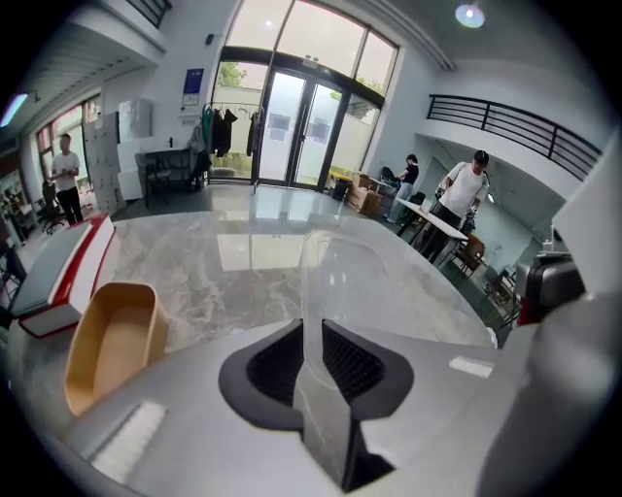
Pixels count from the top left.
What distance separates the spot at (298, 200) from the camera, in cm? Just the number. 266.2
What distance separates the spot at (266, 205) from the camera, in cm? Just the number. 218.2
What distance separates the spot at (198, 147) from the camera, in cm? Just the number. 171.7
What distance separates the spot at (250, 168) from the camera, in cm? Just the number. 264.9
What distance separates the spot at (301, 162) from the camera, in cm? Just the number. 290.1
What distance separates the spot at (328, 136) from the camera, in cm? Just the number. 266.7
